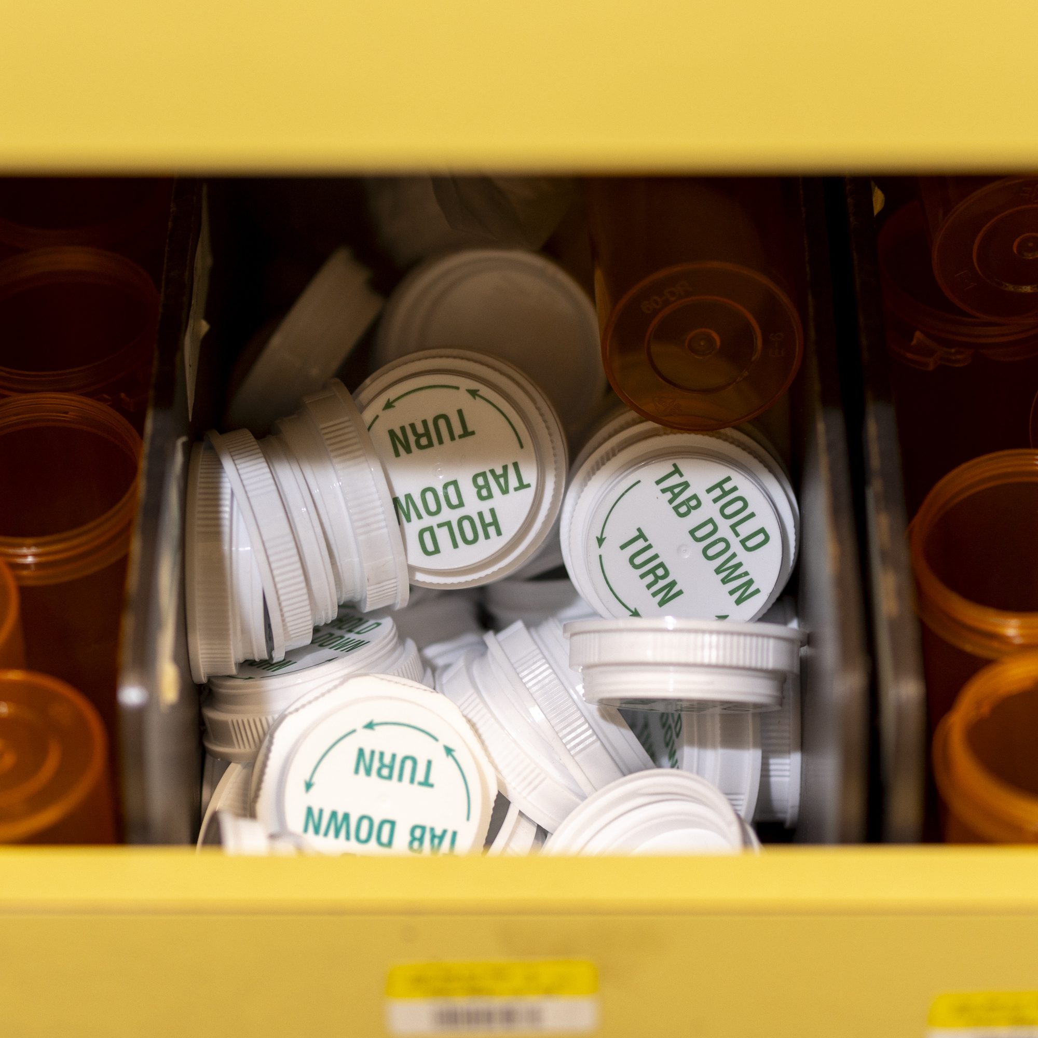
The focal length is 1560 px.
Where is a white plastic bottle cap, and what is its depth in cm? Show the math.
Position in the image: (374, 772)
Edges: (256, 760), (493, 783)
Span in pixels = sqrt((493 - 256)**2 + (783 - 760)**2) = 238 px
Physical span ~ 4.1 cm
Distance = focal length * physical span / span in pixels = 1560 * 4.1 / 238 = 26.9 cm
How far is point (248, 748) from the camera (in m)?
0.279
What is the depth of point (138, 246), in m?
0.316
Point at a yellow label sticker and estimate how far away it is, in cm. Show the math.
Position in the image: (494, 978)
Edges: (386, 982), (596, 976)
Span in pixels = sqrt((596 - 386)**2 + (982 - 976)**2) = 210 px
Physical span ~ 3.0 cm
Distance = focal length * physical span / span in pixels = 1560 * 3.0 / 210 = 22.3 cm
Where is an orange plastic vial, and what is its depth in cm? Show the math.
Position in the image: (697, 294)
Edges: (683, 178), (714, 427)
Span in pixels = sqrt((714 - 683)**2 + (427 - 178)**2) = 251 px
Physical span ~ 4.5 cm
Distance = focal length * physical span / span in pixels = 1560 * 4.5 / 251 = 28.0 cm
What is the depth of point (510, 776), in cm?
28.2
